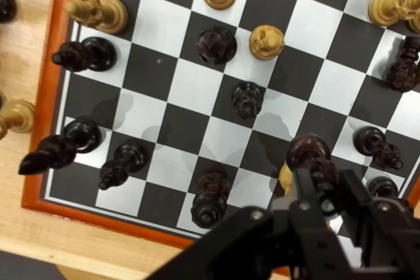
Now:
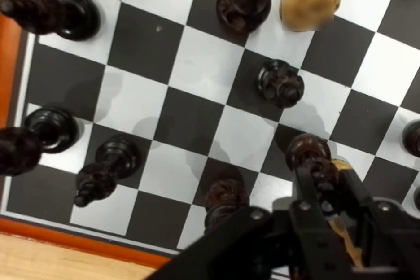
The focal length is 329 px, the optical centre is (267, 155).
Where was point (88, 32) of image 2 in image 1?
[108, 65]
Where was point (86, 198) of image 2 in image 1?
[107, 184]
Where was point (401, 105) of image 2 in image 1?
[349, 115]
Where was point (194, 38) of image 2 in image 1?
[185, 67]
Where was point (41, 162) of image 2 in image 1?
[75, 159]
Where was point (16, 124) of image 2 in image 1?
[57, 132]
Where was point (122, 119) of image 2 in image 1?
[133, 127]
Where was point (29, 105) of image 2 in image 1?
[66, 118]
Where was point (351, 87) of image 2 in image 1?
[308, 101]
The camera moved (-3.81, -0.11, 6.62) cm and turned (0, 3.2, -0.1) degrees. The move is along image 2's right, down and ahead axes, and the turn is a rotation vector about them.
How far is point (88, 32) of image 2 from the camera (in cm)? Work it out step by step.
In image 1: (108, 65)
Lens distortion: small
Corrected for the turn = (108, 65) rotated by (0, -3.2, 0.1) degrees = (85, 62)
Parallax in y = 62 - 32 = 30 px
Pixels from centre = 62 - 155 = -93 px
Depth = (focal length * move down - pixels from centre * move ahead) / parallax = (329 * (-0.11) - (-93) * 6.62) / 30 = (-36.19 - (-615.66)) / 30 = 579.47 / 30 = 19.3 cm
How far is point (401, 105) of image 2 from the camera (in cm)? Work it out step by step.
In image 1: (349, 115)
Lens distortion: small
Corrected for the turn = (349, 115) rotated by (0, -3.2, 0.1) degrees = (330, 116)
Parallax in x = 330 - 401 = -71 px
Pixels from centre = 330 - 267 = 63 px
Depth = (focal length * move right - pixels from centre * move ahead) / parallax = (329 * (-3.81) - 63 * 6.62) / (-71) = (-1253.49 - 417.06) / (-71) = -1670.55 / (-71) = 23.5 cm
